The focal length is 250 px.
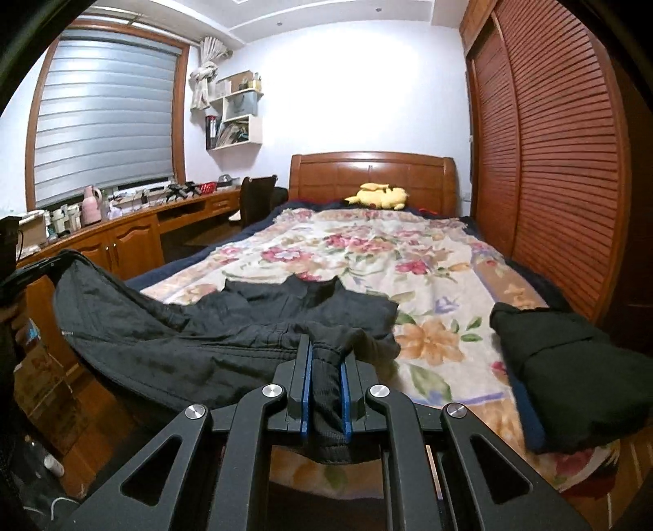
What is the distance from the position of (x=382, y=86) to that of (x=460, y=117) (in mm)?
663

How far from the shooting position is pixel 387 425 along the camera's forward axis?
63mm

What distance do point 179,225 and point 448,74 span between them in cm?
230.7

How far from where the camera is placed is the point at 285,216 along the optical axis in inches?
69.13

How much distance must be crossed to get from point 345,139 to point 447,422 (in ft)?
7.161

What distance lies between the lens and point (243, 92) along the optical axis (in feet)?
5.610

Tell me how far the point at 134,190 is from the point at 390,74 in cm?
214.2

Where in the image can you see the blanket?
[429,261]

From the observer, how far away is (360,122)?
1812mm

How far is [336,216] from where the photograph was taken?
1.695 m

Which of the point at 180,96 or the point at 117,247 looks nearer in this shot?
the point at 117,247

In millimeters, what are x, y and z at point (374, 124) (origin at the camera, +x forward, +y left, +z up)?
(1790, -374, 1229)

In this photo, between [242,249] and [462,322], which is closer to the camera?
[462,322]

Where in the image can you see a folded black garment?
(580, 388)

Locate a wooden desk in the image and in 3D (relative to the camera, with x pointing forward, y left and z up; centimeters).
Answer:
(122, 237), at (104.5, 107.0, 22.4)

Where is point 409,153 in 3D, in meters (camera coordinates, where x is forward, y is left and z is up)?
(1.815, -0.646, 0.990)

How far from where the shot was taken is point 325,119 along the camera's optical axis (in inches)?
73.35

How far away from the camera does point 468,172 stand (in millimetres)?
1733

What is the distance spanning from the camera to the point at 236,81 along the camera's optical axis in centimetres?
174.8

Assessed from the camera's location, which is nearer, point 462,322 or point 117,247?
point 462,322
